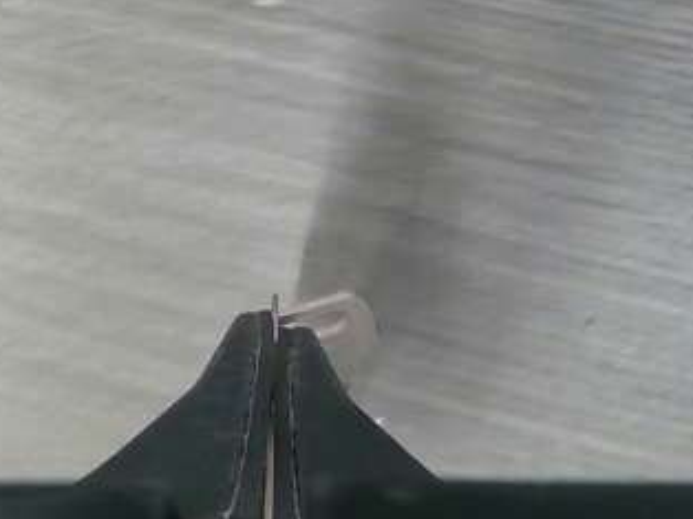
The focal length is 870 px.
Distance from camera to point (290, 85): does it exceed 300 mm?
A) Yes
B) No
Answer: B
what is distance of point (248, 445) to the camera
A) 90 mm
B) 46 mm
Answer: A
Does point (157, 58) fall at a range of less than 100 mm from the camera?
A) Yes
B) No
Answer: B
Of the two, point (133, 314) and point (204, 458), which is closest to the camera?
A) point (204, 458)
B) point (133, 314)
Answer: A
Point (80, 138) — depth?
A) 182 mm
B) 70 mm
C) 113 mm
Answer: A
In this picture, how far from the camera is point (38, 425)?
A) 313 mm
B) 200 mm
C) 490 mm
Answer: B
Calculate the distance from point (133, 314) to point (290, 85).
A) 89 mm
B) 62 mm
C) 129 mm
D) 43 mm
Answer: B
